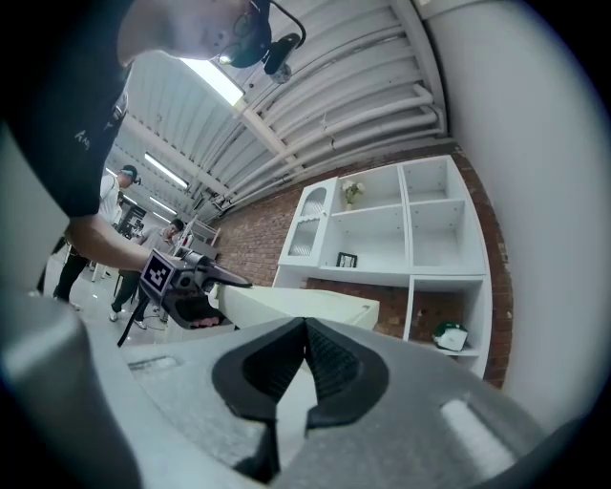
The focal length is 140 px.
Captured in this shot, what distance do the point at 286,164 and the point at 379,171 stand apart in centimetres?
140.1

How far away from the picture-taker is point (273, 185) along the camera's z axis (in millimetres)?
2097

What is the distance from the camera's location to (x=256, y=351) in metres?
0.062

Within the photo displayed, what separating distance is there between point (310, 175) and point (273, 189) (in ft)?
2.430

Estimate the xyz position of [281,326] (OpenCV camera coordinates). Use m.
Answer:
(-0.018, 0.058, 0.094)

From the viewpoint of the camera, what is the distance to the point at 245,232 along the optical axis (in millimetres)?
2240

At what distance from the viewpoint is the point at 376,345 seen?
0.067 m

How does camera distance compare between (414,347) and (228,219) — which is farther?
(228,219)

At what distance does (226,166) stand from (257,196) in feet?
3.225

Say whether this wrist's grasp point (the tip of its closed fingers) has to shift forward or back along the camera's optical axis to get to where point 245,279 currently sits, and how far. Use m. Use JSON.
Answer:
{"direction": "forward", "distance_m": 0.160}

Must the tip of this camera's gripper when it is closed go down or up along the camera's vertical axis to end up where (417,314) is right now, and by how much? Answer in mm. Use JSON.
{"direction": "down", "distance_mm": 312}

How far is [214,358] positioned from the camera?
0.050 metres

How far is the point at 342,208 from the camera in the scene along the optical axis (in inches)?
37.84

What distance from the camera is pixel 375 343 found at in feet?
0.228

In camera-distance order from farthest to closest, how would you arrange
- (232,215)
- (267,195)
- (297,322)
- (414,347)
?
(232,215) → (267,195) → (297,322) → (414,347)

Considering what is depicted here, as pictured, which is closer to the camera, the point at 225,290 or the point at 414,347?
the point at 414,347

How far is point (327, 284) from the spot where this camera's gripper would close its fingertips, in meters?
0.932

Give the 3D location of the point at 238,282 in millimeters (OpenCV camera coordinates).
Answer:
(-128, 71, 253)

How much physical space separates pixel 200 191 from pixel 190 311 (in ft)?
15.219

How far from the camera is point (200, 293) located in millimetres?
242

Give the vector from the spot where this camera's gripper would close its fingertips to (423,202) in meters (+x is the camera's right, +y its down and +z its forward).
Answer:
(0.535, -0.241, 0.431)

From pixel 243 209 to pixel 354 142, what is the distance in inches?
95.68

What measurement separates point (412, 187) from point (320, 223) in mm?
666

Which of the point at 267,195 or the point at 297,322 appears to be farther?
the point at 267,195

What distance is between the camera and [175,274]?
176mm

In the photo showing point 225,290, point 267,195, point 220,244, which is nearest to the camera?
point 225,290

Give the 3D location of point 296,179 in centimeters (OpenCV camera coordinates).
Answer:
(-14.1, -91.0, 191.0)
